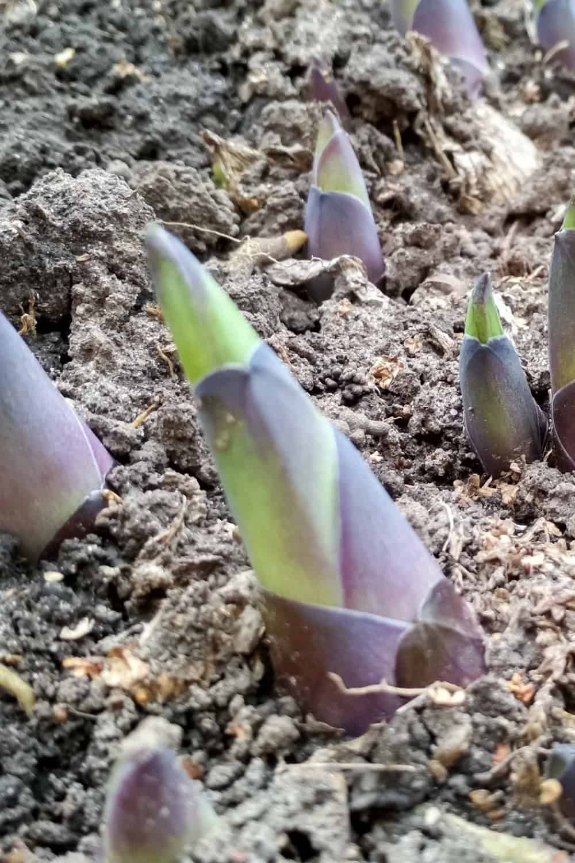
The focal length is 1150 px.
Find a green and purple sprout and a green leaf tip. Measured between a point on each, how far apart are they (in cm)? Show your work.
Green and purple sprout: pixel (313, 519), depth ≈ 15.6 cm
Green leaf tip: pixel (196, 309), depth ≈ 14.7 cm
Difference in the image plane ≈ 3.1 cm
Depth difference = 15.6 − 14.7 = 0.9 cm
Distance = √(difference in the image plane² + depth difference²) = √(3.1² + 0.9²) = 3.2 cm
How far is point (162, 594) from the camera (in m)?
0.18
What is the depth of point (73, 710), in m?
0.17
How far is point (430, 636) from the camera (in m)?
0.16
